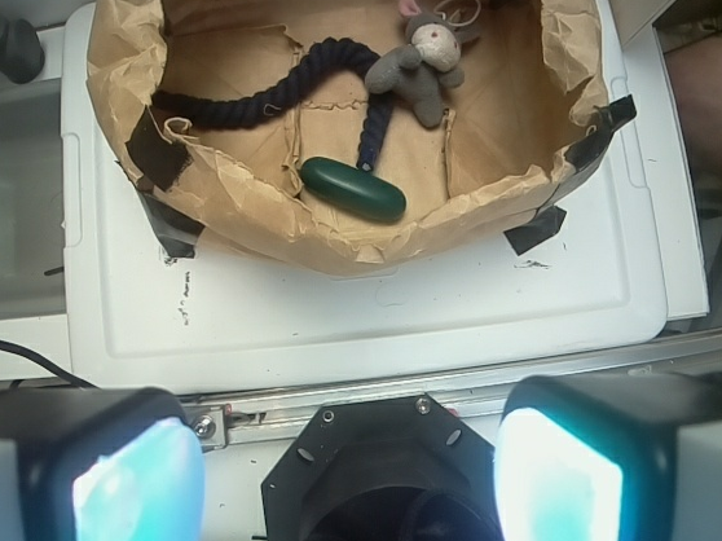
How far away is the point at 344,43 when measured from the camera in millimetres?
277

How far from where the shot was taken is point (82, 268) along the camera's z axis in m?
0.276

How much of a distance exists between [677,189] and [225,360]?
33.5cm

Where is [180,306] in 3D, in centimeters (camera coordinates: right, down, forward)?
(-12.0, 2.4, 27.6)

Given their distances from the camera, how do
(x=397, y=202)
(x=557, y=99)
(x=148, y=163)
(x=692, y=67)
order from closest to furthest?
(x=148, y=163) < (x=557, y=99) < (x=397, y=202) < (x=692, y=67)

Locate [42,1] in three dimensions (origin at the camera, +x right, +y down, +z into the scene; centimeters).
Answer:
(-24.0, -20.4, 28.1)

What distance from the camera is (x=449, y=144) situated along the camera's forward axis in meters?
0.290

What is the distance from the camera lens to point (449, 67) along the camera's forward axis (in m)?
0.259

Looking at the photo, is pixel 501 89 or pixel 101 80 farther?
pixel 501 89

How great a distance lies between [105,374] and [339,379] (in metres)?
0.158

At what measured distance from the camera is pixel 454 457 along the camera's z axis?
0.809ft

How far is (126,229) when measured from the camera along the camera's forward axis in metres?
0.278

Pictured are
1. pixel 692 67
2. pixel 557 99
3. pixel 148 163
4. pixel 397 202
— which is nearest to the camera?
pixel 148 163

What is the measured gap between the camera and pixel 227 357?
0.899 ft

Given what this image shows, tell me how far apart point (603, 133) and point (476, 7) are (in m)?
0.172

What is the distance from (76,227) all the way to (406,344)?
0.240 meters

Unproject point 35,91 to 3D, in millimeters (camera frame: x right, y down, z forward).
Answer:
(-256, -142, 303)

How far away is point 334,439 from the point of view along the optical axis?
0.823 feet

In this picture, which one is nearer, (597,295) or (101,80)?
(101,80)

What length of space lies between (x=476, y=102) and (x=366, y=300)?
6.09 inches

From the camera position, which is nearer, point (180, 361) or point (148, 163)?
point (148, 163)

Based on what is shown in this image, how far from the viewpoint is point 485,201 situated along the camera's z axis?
0.163 meters

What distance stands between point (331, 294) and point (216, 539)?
17.8 cm
